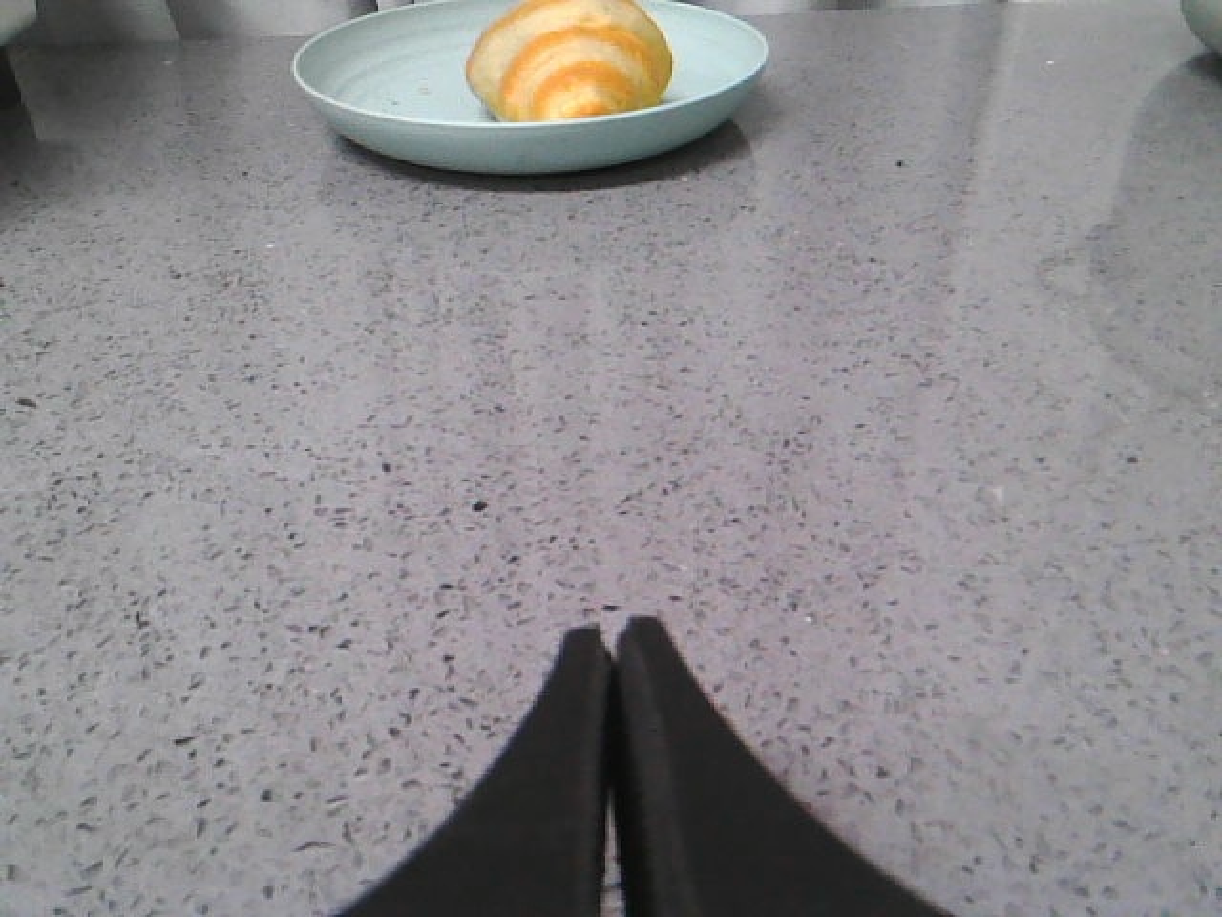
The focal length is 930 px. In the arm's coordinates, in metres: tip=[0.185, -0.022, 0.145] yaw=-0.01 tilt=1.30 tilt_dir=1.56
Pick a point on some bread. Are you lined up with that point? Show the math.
Bread: pixel (558, 58)
Going straight down, the gripper lands at: (634, 877)
Error right in the image ≈ -0.016 m
Error up in the image ≈ 0.301 m
Image right, in the arm's axes = (cos(yaw), sin(yaw)) = (cos(-0.01), sin(-0.01)) = (1.000, -0.010)
Image up, in the arm's axes = (-sin(yaw), cos(yaw)) = (0.010, 1.000)
Move = error right × image right + error up × image up = -0.016 × (1.000, -0.010) + 0.301 × (0.010, 1.000) = (-0.013, 0.301) m
Goal = tip + move = (0.185, -0.022) + (-0.013, 0.301) = (0.172, 0.279) m
Distance to move = √((-0.013)² + 0.301²) = 0.301 m
Lined up (within 0.02 m)? 0.301 ≥ 0.02, so no
